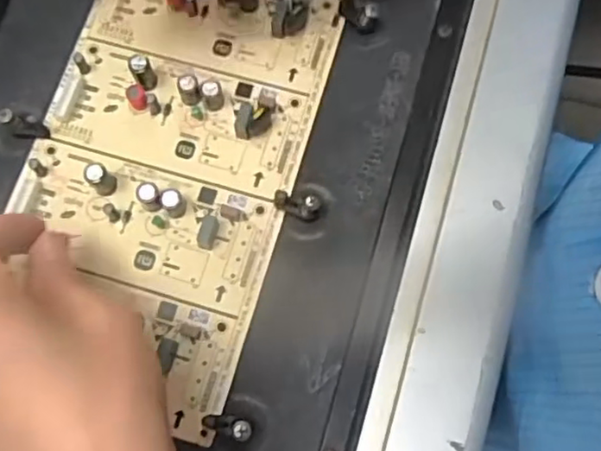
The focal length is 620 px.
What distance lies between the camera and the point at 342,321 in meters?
0.276

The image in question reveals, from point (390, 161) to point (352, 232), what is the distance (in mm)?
39

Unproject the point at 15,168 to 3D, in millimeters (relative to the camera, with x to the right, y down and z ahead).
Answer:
(-138, -28, 293)

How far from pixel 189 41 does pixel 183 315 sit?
0.139 metres

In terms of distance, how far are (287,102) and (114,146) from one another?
86 mm

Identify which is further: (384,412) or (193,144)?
(193,144)

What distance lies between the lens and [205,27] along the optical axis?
12.42 inches

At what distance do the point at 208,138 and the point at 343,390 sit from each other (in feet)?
0.436

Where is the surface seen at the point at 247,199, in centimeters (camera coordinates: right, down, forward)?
(-2.5, -1.2, 29.0)

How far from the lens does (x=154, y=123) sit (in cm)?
30.0

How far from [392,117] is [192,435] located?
174mm

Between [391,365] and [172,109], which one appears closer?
[391,365]

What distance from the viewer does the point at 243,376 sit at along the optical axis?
267 millimetres

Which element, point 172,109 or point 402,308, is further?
point 172,109

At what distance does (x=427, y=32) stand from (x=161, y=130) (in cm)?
14.0

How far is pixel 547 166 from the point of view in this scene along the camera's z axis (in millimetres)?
284

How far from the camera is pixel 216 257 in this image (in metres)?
0.282

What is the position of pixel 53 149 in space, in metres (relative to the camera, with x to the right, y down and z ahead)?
(-0.119, -0.037, 0.295)

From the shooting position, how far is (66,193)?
28.9cm

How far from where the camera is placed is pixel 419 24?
0.321 metres

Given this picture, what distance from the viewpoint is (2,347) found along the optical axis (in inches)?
6.70
